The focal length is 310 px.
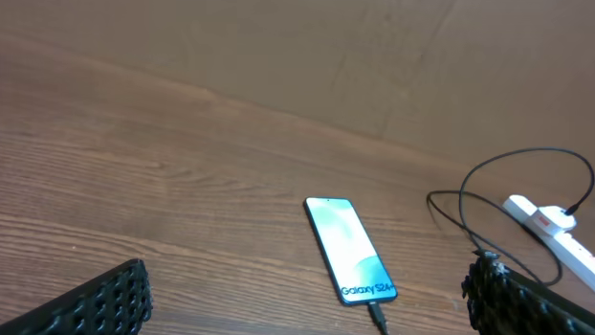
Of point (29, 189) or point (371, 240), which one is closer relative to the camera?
point (29, 189)

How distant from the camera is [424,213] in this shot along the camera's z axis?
0.520 m

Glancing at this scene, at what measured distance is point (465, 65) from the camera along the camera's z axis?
61.7 cm

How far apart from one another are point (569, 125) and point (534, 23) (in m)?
0.290

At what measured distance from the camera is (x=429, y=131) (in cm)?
70.1

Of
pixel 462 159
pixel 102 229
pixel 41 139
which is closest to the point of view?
pixel 102 229

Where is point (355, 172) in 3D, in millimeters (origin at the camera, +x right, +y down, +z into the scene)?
(103, 9, 551)

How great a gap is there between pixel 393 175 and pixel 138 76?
50.8 cm

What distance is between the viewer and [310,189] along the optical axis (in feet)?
1.545

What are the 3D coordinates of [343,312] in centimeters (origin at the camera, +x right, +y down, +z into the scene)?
(4.9, 15.2, 32.4)

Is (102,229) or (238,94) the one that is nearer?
(102,229)

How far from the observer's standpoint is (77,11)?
1.731ft

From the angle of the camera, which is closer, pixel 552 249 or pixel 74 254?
pixel 74 254

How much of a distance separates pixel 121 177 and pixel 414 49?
54.5 cm

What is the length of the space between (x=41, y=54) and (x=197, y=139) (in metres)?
0.320

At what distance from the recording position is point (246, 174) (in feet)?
1.470

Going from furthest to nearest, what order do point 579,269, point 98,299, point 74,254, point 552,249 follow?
point 552,249 > point 579,269 > point 74,254 > point 98,299

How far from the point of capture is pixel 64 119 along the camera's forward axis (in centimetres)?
41.5

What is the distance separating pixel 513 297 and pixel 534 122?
809 mm

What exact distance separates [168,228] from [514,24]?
68.4 centimetres

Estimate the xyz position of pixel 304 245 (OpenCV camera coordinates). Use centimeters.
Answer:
(0.9, 9.5, 37.8)

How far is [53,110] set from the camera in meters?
0.421

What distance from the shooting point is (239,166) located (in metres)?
0.459
